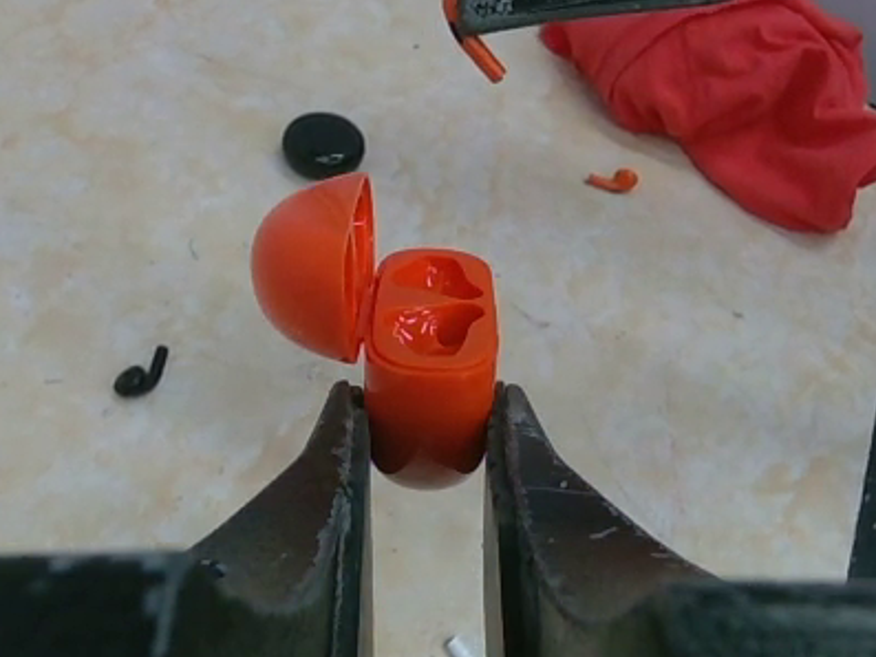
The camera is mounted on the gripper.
The width across the domed lid located at column 312, row 256 works out to 2 centimetres.
The camera sees the orange charging case located at column 418, row 316 at a depth of 13 centimetres.
